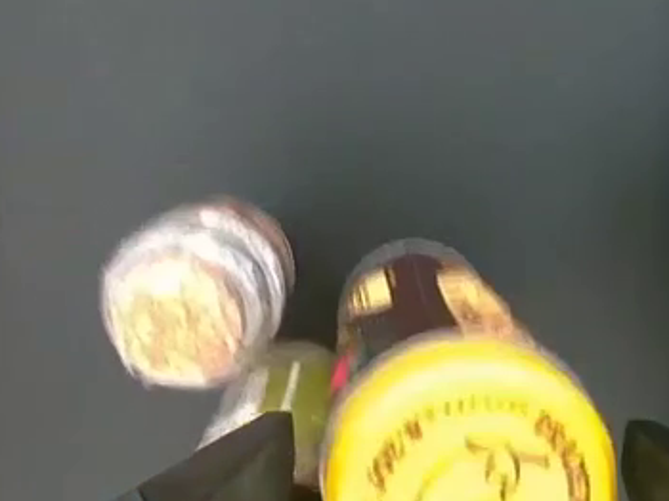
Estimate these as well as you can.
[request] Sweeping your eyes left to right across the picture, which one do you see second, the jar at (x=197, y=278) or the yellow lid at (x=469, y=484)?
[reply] The yellow lid
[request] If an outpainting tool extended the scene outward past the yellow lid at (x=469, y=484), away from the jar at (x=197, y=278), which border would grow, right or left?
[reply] Right
